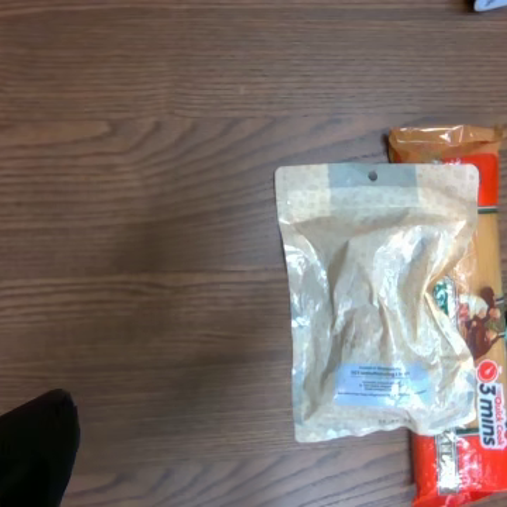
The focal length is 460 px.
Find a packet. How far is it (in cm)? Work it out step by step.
Pixel: (376, 220)
Edge pixels: (375, 165), (391, 428)
Apparent span = √((391 − 375)² + (428 − 165)²) = 263 px
Physical span ≈ 21.8 cm
Depth = focal length × physical span ÷ apparent span = 460 × 21.8 ÷ 263 = 38.1 cm
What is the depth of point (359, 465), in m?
0.398
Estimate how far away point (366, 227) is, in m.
0.375
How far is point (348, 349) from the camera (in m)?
0.362
